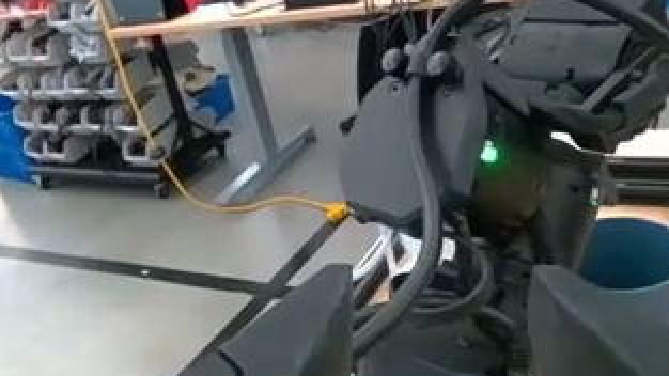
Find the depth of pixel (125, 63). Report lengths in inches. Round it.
112 in
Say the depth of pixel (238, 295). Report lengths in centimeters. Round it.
225 cm
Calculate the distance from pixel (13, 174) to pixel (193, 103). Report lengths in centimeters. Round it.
111 cm
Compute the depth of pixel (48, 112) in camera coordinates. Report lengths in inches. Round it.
130 in
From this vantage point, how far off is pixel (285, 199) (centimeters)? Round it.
280 cm
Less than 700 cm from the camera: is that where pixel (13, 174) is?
yes
